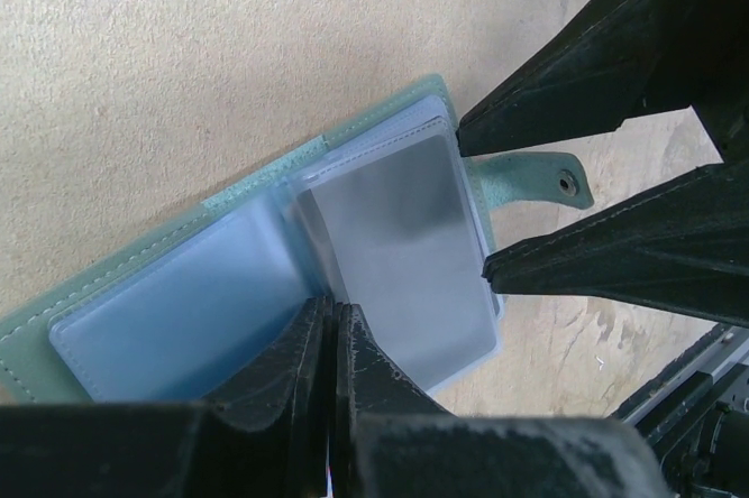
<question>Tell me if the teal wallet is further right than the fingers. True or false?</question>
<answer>True</answer>
